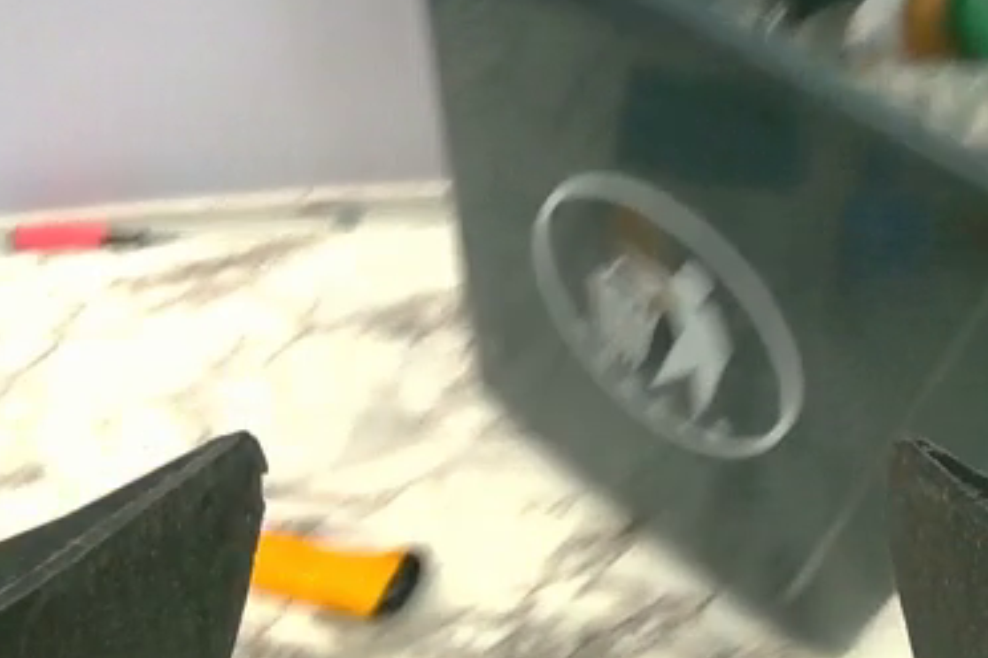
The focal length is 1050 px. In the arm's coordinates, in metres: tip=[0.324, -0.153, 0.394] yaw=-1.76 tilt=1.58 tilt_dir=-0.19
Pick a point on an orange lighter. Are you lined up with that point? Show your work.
Orange lighter: at (333, 574)
Spot straight below the gripper: below the image
Offset right in the image ~ -0.102 m
Offset up in the image ~ 0.161 m
Image right, in the arm's axes = (cos(yaw), sin(yaw)) = (cos(-1.76), sin(-1.76)) = (-0.188, -0.982)
Image up, in the arm's axes = (-sin(yaw), cos(yaw)) = (0.982, -0.188)
Move = offset right * image right + offset up * image up = -0.102 * (-0.188, -0.982) + 0.161 * (0.982, -0.188) = (0.177, 0.070) m
New position = tip + move = (0.324, -0.153) + (0.177, 0.070) = (0.501, -0.083) m
Distance to move = sqrt(0.177**2 + 0.070**2) = 0.190 m
Lined up (within 0.02 m)? 0.190 >= 0.02, so no
